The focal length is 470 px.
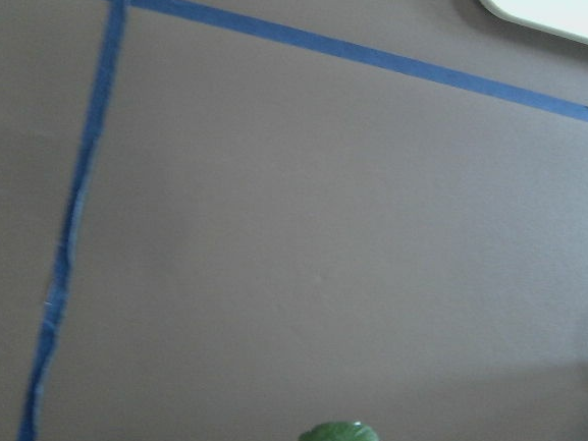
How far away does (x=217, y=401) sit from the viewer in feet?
0.885

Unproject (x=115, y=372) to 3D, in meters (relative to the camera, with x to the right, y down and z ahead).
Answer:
(-0.098, 0.084, 0.262)

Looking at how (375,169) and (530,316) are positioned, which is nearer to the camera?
(375,169)

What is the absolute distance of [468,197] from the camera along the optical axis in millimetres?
294

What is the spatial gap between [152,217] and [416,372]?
7.23 inches

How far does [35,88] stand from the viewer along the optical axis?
10.00 inches

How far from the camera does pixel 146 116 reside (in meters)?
0.263

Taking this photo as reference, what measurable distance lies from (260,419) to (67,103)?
0.205m

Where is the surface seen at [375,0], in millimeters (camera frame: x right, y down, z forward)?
(48, -131, 283)

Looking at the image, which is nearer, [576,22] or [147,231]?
[147,231]

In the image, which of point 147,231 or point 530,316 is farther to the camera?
point 530,316

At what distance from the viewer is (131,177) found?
10.32 inches

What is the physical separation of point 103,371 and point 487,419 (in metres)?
0.237

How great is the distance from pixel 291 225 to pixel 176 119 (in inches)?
3.43

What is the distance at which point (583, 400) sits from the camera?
12.24 inches

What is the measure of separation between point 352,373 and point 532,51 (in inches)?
9.14

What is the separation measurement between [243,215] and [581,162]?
0.223 meters

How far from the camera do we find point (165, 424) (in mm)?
265

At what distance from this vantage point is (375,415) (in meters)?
0.286

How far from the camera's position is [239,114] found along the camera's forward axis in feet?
0.888

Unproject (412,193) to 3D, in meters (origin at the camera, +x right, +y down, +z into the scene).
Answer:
(0.072, -0.017, 0.288)
